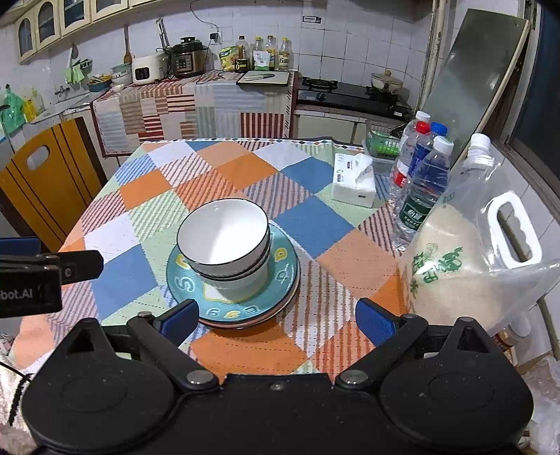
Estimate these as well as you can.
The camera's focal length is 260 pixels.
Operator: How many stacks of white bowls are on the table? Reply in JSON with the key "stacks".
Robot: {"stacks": 1}
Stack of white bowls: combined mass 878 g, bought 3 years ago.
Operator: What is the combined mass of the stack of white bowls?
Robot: 878 g
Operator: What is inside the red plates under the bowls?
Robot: The top plate under the bowls is blue and green, not red, and it holds the white bowls.
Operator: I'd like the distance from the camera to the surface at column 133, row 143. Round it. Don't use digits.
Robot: One hundred fifty-one centimetres
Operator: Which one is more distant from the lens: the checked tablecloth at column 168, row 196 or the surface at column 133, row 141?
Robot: The surface at column 133, row 141
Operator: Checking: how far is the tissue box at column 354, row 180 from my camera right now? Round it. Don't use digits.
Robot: Fifty-three centimetres
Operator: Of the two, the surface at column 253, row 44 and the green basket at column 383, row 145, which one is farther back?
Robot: The surface at column 253, row 44
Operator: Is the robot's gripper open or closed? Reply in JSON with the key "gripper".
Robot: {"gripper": "open"}
